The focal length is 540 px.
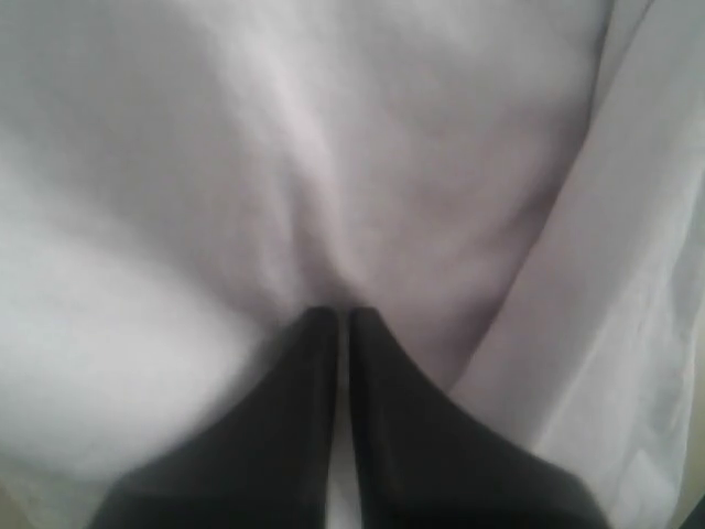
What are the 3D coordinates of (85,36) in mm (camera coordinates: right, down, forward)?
(-43, -33, 89)

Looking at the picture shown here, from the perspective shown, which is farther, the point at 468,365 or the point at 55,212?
the point at 468,365

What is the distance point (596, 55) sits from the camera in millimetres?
149

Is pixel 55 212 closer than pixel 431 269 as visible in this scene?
Yes

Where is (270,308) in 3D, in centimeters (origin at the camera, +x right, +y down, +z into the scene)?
(-1.8, 1.5, 12.3)

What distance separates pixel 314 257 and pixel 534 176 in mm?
71

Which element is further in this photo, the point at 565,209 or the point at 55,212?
the point at 565,209

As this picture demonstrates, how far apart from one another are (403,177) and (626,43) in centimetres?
7.5

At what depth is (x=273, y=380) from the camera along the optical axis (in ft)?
0.305

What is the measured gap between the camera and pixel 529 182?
15.5 centimetres

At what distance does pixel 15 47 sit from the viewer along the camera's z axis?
0.281 feet

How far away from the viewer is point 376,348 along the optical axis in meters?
0.106

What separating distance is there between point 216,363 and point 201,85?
0.058 metres

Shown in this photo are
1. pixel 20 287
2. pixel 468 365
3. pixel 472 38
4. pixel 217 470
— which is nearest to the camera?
pixel 217 470

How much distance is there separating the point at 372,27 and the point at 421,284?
6.7 centimetres

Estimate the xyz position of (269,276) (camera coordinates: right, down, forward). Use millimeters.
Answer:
(-18, 8, 122)

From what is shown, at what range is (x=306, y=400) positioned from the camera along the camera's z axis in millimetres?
86

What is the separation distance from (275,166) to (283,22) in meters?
0.029

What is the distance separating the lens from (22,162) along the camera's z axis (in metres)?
0.093

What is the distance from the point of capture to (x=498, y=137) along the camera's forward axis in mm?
145

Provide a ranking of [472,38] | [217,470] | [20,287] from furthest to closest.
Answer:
[472,38] → [20,287] → [217,470]

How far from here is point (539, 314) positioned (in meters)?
0.167

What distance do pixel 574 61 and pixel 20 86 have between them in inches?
5.12
